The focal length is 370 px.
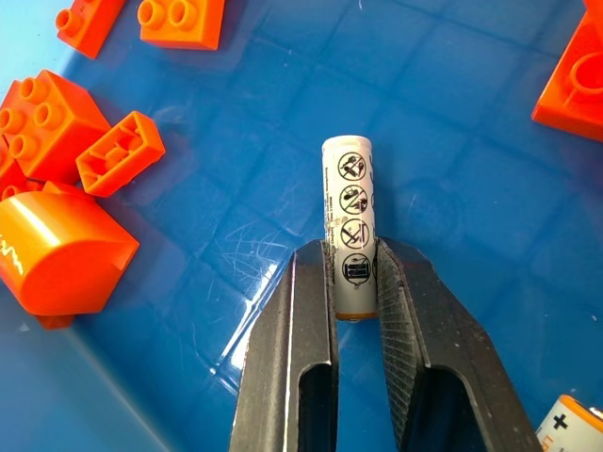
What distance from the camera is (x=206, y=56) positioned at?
14.5 cm

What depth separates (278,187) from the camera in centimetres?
12.6

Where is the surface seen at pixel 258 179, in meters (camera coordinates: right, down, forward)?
(-0.013, -0.016, 0.129)

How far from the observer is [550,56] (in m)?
0.103

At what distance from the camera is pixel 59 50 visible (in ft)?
0.582

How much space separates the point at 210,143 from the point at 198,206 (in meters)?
0.024

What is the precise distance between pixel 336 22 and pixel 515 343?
0.114 metres

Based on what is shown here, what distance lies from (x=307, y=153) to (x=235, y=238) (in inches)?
1.50

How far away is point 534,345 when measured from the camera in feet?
0.311

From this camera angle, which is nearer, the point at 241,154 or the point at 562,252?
the point at 562,252

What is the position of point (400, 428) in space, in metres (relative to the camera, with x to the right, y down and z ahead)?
(0.019, 0.038, 0.068)

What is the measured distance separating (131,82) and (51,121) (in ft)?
0.119

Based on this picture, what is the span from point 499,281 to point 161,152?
0.122 m

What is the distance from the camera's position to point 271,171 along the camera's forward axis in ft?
0.420

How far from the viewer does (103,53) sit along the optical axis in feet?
0.549

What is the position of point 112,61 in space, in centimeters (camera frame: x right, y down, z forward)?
(-8.2, -7.3, 16.4)

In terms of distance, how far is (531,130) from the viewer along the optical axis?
0.335 ft

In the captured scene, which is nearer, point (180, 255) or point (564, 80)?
point (564, 80)

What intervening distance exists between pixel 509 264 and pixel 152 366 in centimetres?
12.1

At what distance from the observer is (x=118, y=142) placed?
0.140 m
